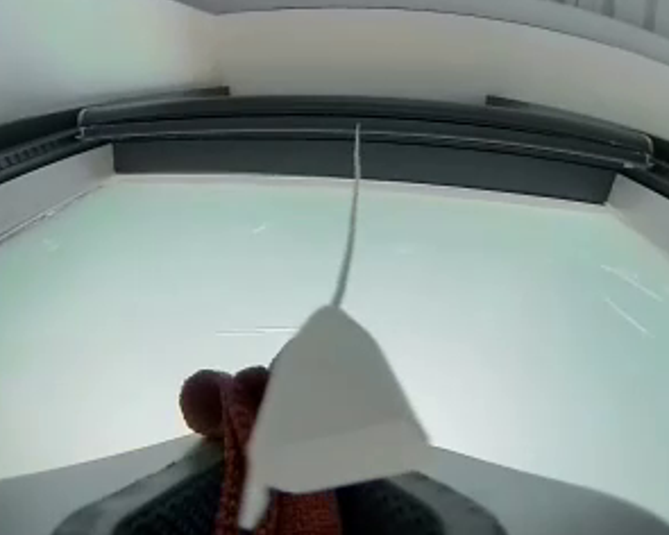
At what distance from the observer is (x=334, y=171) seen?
0.450m

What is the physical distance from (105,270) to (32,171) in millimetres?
236

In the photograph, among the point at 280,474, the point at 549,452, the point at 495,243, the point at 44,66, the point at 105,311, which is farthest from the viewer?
the point at 44,66

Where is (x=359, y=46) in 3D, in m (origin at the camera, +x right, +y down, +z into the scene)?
(0.097, -0.720, 1.005)

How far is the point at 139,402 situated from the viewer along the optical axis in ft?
0.471

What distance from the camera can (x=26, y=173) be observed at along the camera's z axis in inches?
12.11

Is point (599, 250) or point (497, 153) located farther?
point (497, 153)

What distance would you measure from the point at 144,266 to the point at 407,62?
1.102 metres

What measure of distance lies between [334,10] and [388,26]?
0.184 meters

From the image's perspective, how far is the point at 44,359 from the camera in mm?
154

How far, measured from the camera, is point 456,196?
1.442 feet

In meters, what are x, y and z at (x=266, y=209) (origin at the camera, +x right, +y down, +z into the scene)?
(-0.074, -0.063, 0.364)

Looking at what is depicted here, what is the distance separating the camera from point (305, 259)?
274 mm

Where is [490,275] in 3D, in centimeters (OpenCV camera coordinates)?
(12.7, 0.7, 27.0)

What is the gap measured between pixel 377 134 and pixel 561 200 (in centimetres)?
28.6

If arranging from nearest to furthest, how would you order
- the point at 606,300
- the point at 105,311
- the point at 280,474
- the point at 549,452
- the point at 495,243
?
the point at 280,474 → the point at 549,452 → the point at 105,311 → the point at 606,300 → the point at 495,243

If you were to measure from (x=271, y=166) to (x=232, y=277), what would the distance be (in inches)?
9.94

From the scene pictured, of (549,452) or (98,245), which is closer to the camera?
(549,452)

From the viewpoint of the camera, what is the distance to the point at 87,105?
0.495 m

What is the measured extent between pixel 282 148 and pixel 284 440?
0.403 m

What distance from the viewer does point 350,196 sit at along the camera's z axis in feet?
1.337

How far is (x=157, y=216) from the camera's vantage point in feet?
1.118

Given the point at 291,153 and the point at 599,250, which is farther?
the point at 291,153
